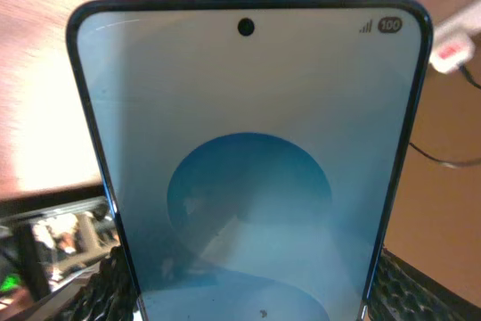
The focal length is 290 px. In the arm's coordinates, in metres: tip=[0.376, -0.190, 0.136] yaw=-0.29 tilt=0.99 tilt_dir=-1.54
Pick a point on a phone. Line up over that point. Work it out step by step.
Phone: pixel (249, 97)
Spot straight below the gripper: (250, 263)
Error right in the image ≈ 0.017 m
Error up in the image ≈ 0.040 m
Image right, in the arm's axes = (cos(yaw), sin(yaw)) = (cos(-0.29), sin(-0.29)) = (0.958, -0.286)
Image up, in the arm's axes = (-sin(yaw), cos(yaw)) = (0.286, 0.958)
Move = error right * image right + error up * image up = 0.017 * (0.958, -0.286) + 0.040 * (0.286, 0.958) = (0.028, 0.033) m
New position = tip + move = (0.376, -0.190) + (0.028, 0.033) = (0.404, -0.157) m
Distance to move = sqrt(0.028^2 + 0.033^2) = 0.043 m
Lined up before moving (within 0.02 m)? 0.043 >= 0.02, so no
